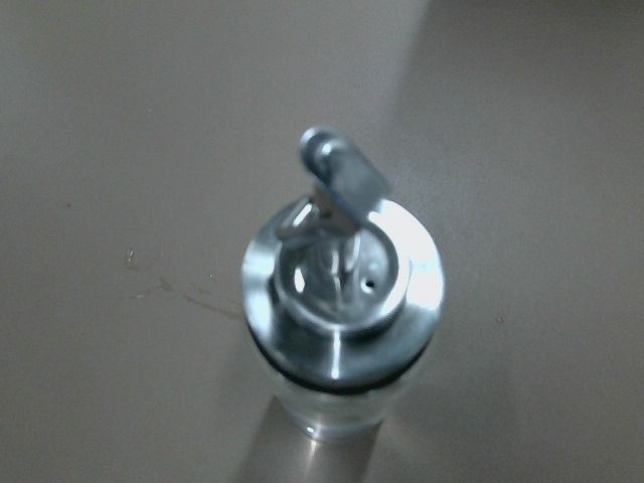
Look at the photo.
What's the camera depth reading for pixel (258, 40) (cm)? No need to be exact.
38
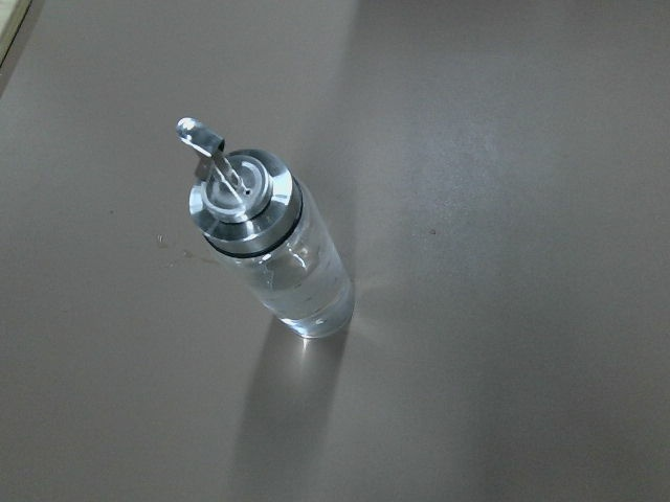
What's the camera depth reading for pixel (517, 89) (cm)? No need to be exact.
41
